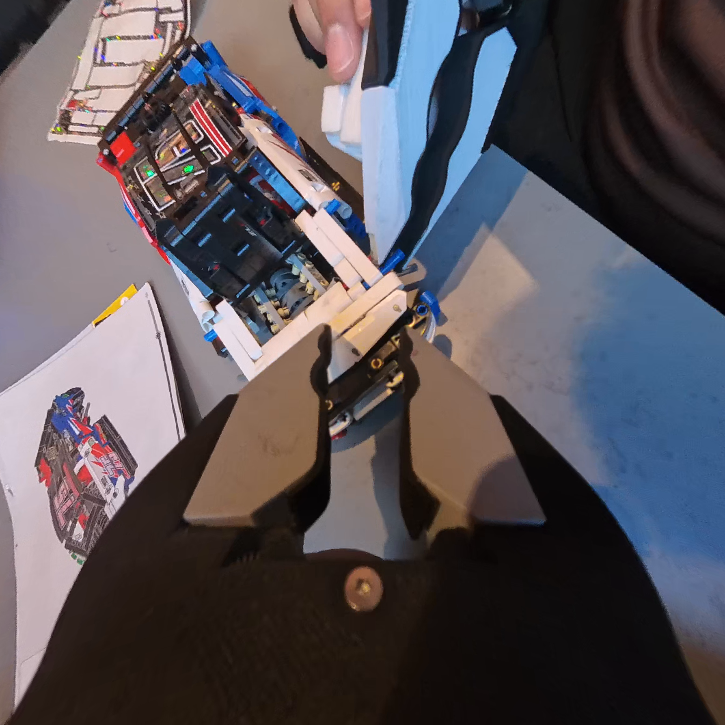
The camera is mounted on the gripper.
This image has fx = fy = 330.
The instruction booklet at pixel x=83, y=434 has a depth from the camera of 26.3 centimeters.
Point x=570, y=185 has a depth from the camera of 27.5 centimeters.
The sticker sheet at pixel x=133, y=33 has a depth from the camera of 33.3 centimeters.
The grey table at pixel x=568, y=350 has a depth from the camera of 16.7 centimeters.
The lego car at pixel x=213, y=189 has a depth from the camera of 14.0 centimeters.
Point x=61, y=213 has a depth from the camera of 33.0 centimeters.
